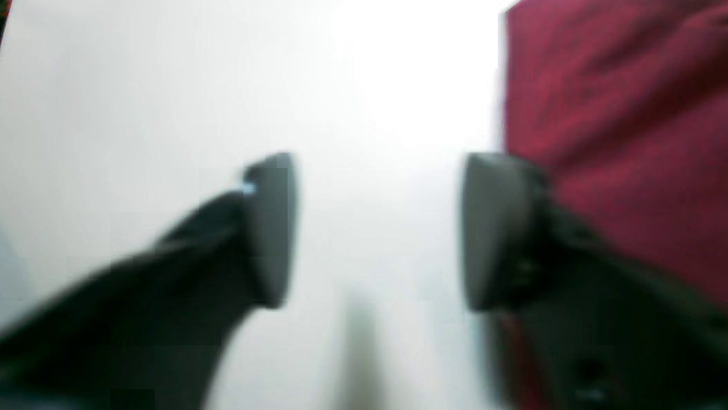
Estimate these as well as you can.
The estimated depth of the point at (227,68) from the camera is 0.205 m.
The estimated depth of the point at (263,32) from the camera is 0.199 m.
The estimated depth of the point at (15,227) from the camera is 0.254 m.
